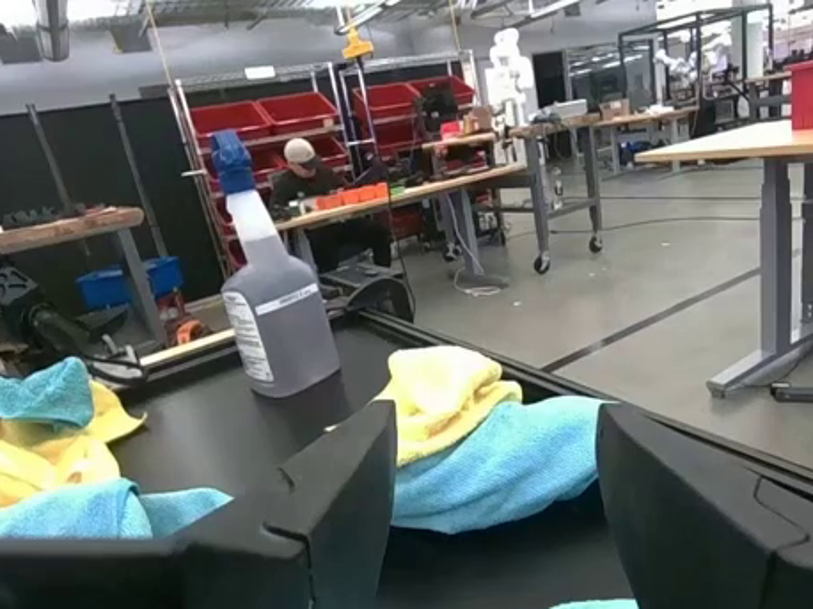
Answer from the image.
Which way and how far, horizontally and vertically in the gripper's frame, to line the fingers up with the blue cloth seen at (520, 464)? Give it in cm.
right 3.3; down 14.3
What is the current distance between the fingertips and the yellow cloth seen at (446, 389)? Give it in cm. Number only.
27.1
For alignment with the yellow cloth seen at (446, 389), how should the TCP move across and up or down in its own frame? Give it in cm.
left 1.2; down 11.7
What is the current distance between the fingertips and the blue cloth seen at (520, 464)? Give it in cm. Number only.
24.5
